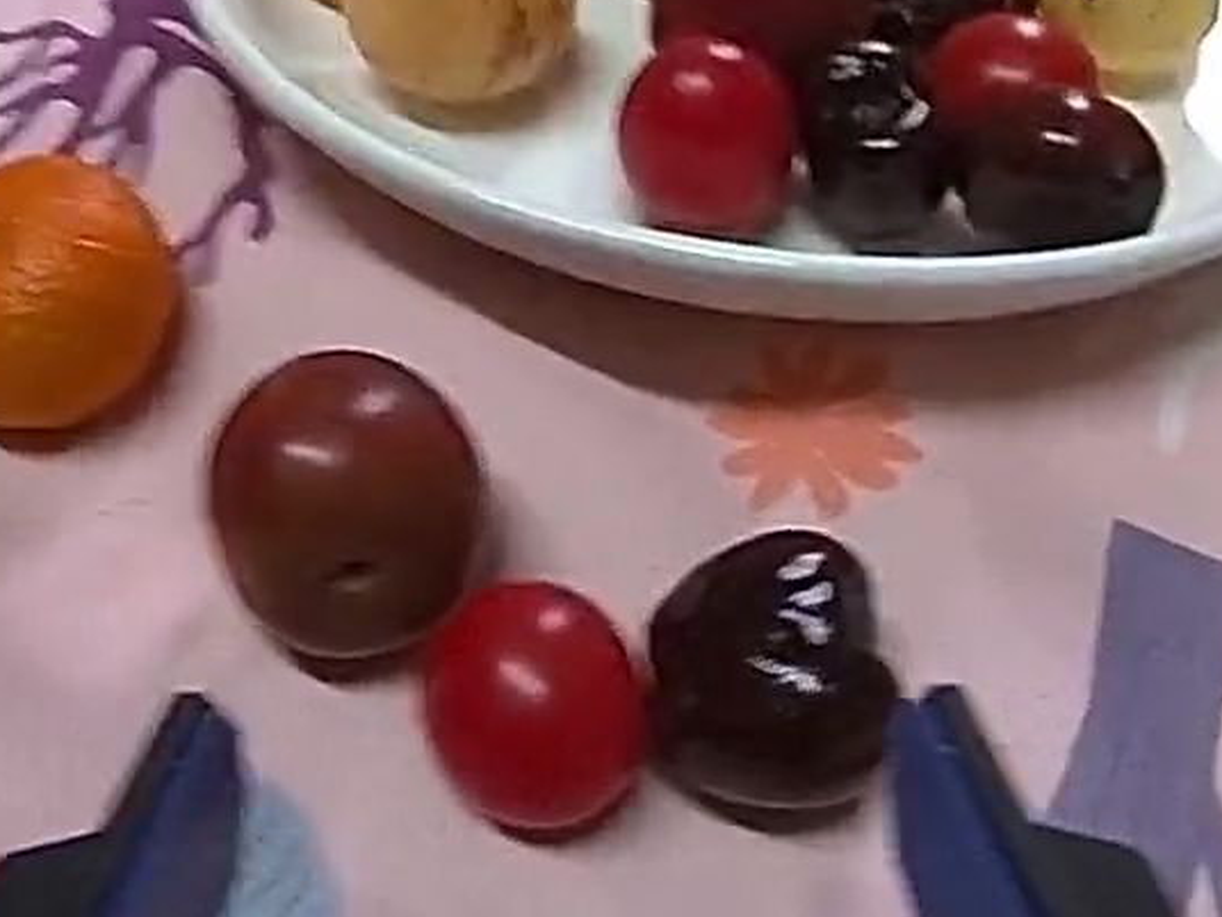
(1) Placing cropped thumbnails of the red tomato at (x=534, y=690) and the dark cherry at (x=774, y=690) side by side in their original left-to-right order, which would be at the right end, the red tomato at (x=534, y=690) or the dark cherry at (x=774, y=690)?
Solution: the dark cherry
(2) Sorting the dark cherry at (x=774, y=690) and the red tomato at (x=534, y=690) by pixel x in ascending order, which comes first, the dark cherry at (x=774, y=690) or the red tomato at (x=534, y=690)?
Solution: the red tomato
